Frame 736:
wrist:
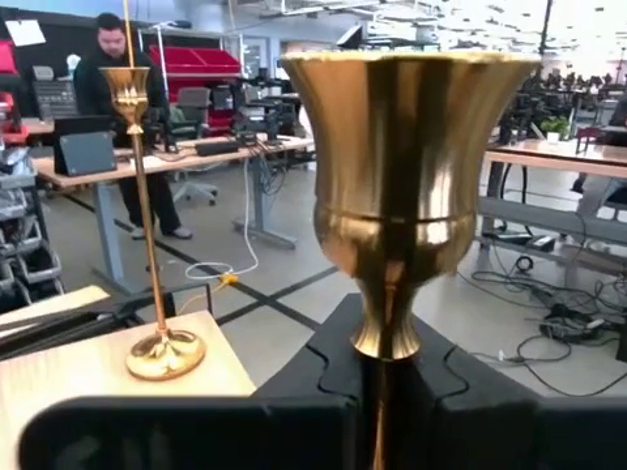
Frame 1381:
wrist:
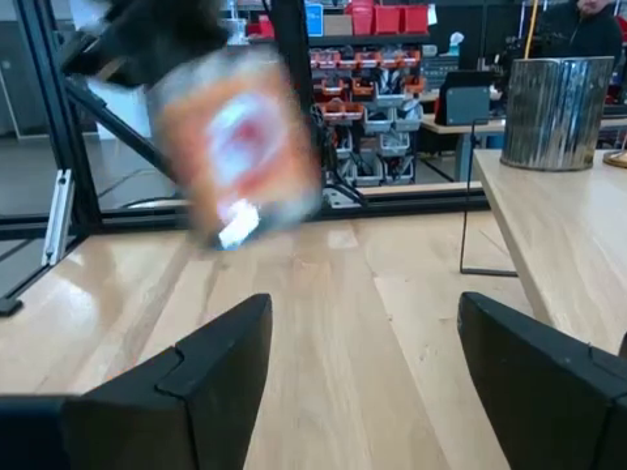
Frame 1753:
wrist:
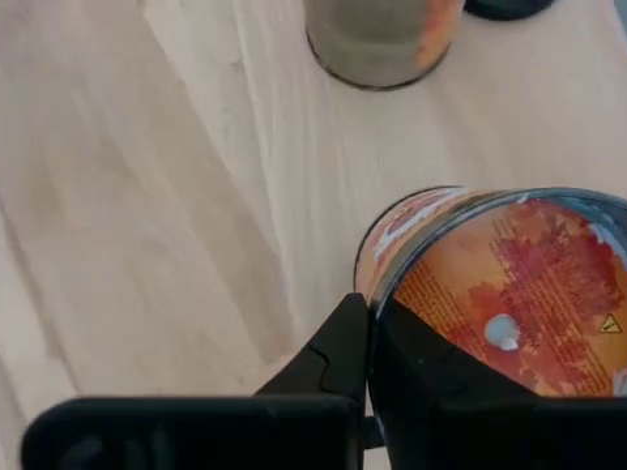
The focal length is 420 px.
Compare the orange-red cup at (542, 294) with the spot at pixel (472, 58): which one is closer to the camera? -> the orange-red cup at (542, 294)
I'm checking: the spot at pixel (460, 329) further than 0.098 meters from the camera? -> yes
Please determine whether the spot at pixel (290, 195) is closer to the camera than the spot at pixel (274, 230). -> yes
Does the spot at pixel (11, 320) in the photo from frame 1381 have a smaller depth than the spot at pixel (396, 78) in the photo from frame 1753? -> no
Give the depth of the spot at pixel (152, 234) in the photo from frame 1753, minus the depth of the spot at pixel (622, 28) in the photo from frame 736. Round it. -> -3.0 meters
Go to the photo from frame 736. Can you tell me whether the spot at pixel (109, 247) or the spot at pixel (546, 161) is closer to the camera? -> the spot at pixel (546, 161)
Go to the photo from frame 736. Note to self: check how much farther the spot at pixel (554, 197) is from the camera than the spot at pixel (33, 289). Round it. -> about 0.9 meters
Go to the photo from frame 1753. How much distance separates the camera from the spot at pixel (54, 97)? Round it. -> about 0.4 meters
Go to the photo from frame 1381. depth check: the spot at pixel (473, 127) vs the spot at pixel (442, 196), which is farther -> the spot at pixel (473, 127)
